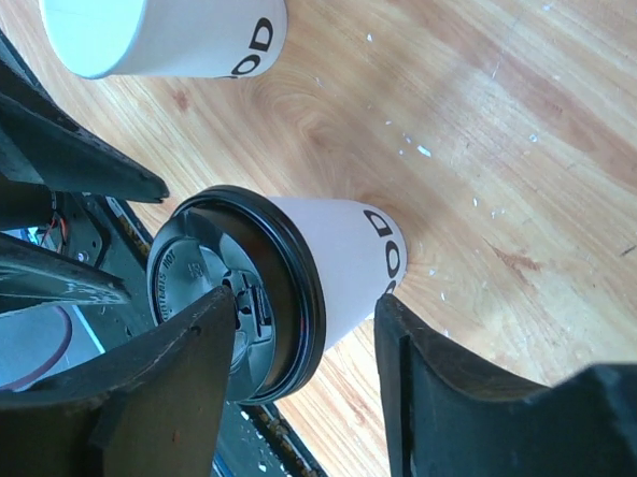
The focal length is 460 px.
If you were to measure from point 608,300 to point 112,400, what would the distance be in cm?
21.4

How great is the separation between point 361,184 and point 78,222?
31.7cm

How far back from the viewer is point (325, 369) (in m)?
0.309

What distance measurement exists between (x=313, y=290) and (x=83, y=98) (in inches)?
14.49

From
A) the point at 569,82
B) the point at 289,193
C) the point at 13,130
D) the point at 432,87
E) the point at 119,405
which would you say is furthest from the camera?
the point at 289,193

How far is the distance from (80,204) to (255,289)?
354mm

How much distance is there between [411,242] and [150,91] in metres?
0.247

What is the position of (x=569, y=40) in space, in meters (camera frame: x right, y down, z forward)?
(0.110, -0.087, 0.200)

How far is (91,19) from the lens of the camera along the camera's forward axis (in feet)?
0.687

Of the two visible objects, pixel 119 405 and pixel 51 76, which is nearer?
pixel 119 405

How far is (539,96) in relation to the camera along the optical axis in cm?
21.0

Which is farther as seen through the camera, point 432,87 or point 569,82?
point 432,87

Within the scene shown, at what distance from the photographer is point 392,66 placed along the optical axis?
249mm

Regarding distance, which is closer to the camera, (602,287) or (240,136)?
(602,287)

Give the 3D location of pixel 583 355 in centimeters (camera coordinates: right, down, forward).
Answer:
(12.6, 5.5, 21.6)

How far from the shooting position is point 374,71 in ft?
0.838

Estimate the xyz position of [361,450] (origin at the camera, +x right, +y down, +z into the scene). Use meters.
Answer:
(0.028, 0.140, 0.302)

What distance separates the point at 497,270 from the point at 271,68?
0.185 metres

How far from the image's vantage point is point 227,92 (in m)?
0.321

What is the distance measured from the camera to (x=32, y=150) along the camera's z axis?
0.186 metres

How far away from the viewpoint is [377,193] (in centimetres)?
26.6

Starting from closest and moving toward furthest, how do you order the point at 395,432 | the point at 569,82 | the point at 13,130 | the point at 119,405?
the point at 119,405 < the point at 395,432 < the point at 13,130 < the point at 569,82

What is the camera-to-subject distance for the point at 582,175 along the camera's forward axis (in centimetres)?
20.5
